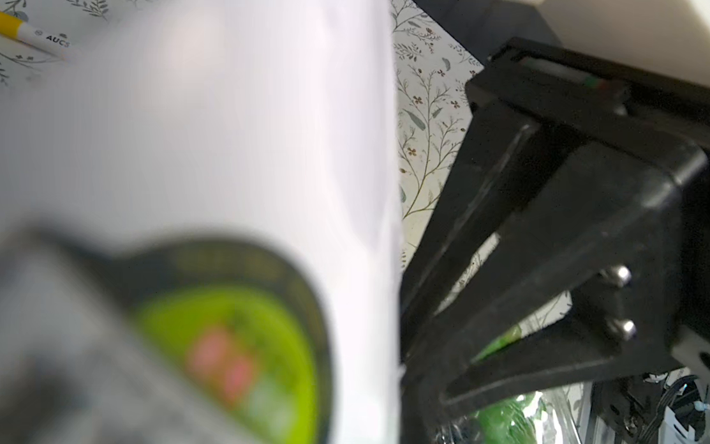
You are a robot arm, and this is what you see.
The spot at (639, 76) has a depth from the camera of 3.7 in.
The spot at (687, 254) has a depth from the camera of 3.6 in.
The spot at (400, 438) has a depth from the camera of 3.2 in.
The spot at (594, 71) has a depth from the camera of 4.0 in.
The spot at (596, 161) has a depth from the camera of 3.5 in.
